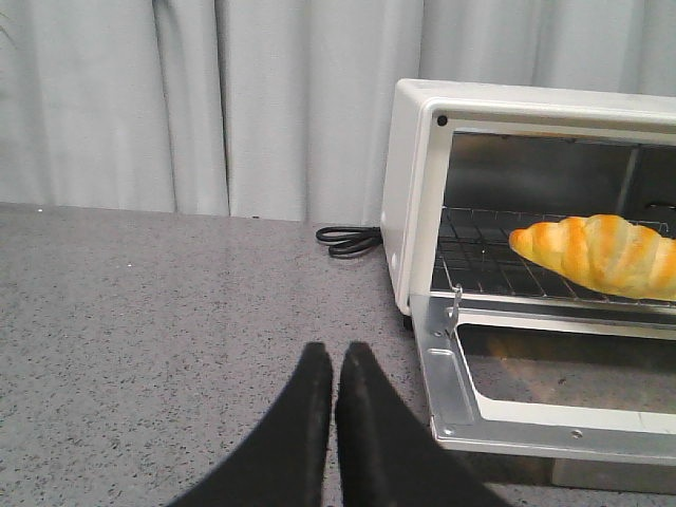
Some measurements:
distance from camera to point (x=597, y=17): 62.9 centimeters
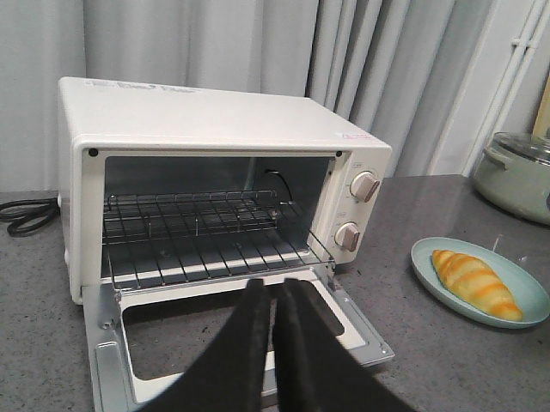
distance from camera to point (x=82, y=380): 38.5 centimeters
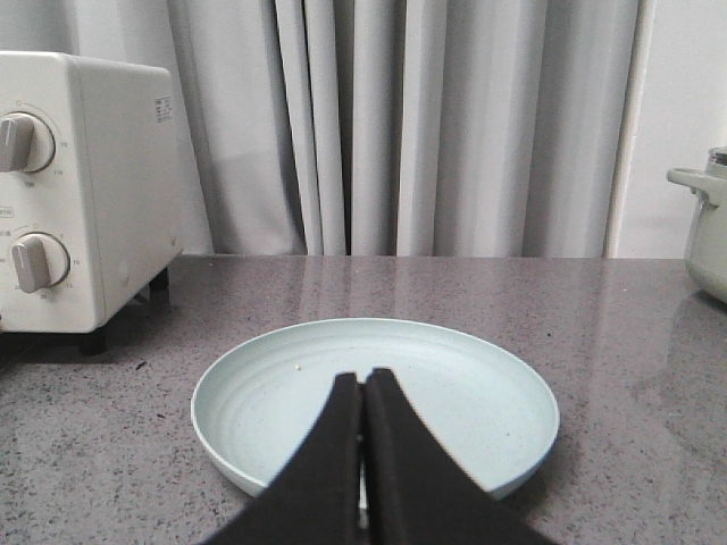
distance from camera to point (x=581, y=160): 70.5 centimeters
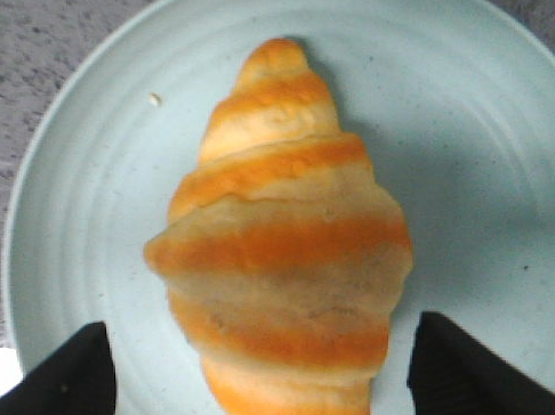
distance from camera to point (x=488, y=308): 20.8 centimeters
